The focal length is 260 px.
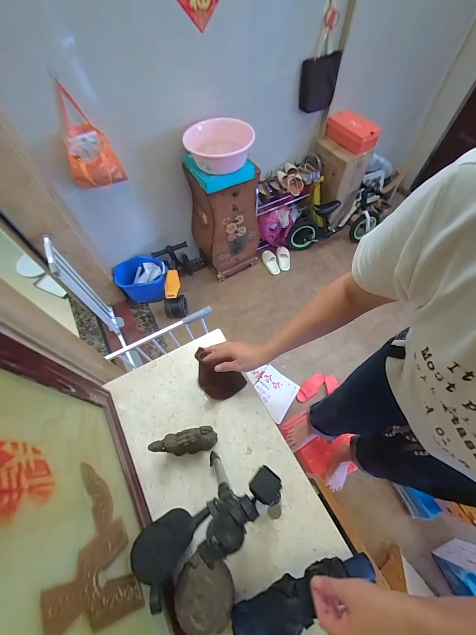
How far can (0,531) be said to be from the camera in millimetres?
240

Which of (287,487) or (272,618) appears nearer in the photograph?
(272,618)

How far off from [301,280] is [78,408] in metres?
1.86

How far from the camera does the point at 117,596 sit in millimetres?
350

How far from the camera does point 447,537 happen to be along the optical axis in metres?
1.26

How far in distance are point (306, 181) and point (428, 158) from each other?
1.15 m

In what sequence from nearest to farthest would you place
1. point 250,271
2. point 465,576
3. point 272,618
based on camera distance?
point 272,618 → point 465,576 → point 250,271

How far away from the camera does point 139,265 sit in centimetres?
189.0

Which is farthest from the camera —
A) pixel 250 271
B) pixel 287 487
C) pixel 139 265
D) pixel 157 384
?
pixel 250 271

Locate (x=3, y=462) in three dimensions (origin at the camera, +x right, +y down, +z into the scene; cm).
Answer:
(-25.8, 15.9, 28.1)

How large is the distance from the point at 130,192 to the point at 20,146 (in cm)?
53.7

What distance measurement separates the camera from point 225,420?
63.4 centimetres

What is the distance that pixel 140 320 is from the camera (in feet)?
6.42

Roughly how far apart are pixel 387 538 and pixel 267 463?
48.53 inches

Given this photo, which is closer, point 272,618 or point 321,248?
point 272,618

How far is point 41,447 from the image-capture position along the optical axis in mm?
350

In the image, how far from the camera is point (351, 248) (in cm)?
214.3

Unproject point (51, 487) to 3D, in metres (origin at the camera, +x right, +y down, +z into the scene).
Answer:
(-0.242, 0.219, 0.330)

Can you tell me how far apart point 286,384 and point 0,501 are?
137.3 centimetres

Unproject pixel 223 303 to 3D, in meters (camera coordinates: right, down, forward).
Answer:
(-0.114, -0.111, 2.038)

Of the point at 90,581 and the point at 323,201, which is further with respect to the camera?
the point at 323,201

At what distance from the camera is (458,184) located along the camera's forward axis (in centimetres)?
20.5

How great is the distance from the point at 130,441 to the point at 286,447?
375mm
